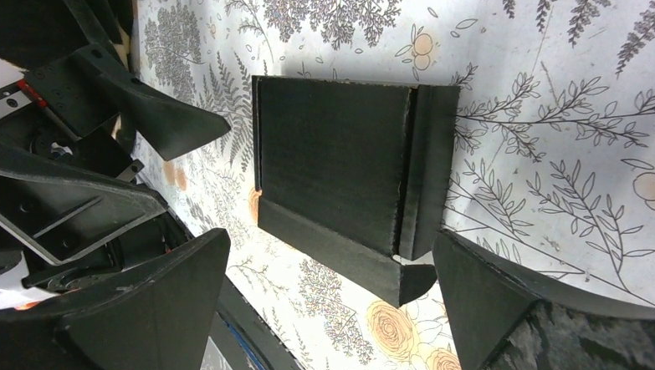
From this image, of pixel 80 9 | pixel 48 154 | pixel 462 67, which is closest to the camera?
pixel 462 67

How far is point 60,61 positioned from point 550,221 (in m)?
0.319

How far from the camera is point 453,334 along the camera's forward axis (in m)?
0.124

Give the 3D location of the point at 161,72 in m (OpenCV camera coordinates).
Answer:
(-0.189, -0.129, 0.415)

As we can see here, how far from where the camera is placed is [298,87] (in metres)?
0.201

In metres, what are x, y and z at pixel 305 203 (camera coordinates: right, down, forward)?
(-0.013, 0.011, 0.214)

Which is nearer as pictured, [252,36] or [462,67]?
[462,67]

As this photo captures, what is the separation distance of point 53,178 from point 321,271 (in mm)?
172

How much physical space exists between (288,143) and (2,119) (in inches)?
7.06

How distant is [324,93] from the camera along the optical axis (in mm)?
186

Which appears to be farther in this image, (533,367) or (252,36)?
(252,36)

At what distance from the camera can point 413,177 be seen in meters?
0.157

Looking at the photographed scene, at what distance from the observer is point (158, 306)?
0.090m

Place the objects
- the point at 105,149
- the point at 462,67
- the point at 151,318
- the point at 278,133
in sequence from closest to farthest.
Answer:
the point at 151,318
the point at 462,67
the point at 278,133
the point at 105,149

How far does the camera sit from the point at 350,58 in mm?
205

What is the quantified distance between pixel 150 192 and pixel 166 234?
308 millimetres

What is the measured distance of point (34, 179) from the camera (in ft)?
0.625

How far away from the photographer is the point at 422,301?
20.0cm

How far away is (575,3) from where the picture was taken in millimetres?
124

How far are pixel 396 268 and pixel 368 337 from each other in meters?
0.092

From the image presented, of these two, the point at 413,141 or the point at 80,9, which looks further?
the point at 80,9

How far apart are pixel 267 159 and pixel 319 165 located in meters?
0.052

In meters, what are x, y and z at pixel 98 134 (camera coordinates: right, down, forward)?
(-0.175, -0.038, 0.277)
